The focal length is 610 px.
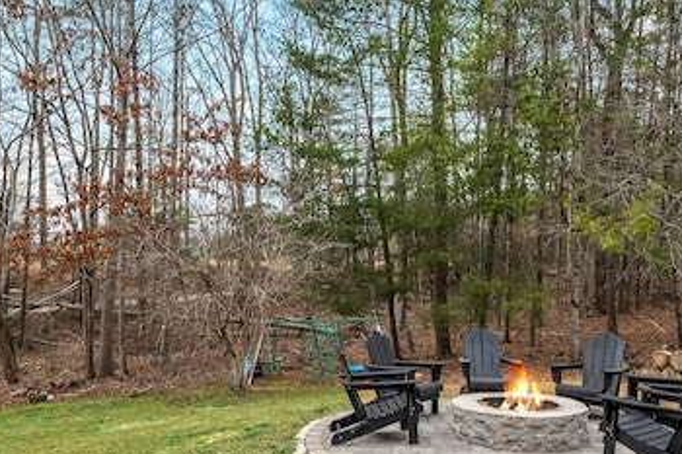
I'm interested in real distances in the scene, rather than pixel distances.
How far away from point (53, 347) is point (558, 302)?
11.7 meters

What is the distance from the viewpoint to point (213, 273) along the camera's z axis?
8.74m

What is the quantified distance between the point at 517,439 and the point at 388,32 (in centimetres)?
865

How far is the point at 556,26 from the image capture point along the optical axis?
10748mm

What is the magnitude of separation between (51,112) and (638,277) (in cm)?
1258

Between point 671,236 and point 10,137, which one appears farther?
point 10,137

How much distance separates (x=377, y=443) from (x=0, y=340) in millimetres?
8777

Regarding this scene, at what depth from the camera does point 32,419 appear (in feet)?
26.1

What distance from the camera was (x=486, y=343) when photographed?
654 centimetres

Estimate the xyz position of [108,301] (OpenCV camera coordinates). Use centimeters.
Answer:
(-403, 133, 1081)

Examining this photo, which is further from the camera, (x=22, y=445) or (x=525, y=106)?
(x=525, y=106)

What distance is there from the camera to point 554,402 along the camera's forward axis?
4.99 m

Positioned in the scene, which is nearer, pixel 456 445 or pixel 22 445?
pixel 456 445

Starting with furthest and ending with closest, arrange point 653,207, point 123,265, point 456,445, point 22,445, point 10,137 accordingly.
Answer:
point 10,137 > point 123,265 > point 653,207 > point 22,445 > point 456,445

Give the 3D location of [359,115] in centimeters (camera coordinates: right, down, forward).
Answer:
(39, -210, 1199)

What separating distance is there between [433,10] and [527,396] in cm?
808

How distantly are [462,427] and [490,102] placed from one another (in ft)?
24.1

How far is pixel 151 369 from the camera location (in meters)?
12.1

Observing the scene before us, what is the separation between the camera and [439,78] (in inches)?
440

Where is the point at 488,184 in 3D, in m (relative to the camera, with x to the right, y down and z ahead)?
(2.60, -0.72, 10.61)

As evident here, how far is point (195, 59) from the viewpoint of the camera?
14215mm

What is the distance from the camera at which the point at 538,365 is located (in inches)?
413

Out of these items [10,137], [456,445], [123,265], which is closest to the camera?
[456,445]
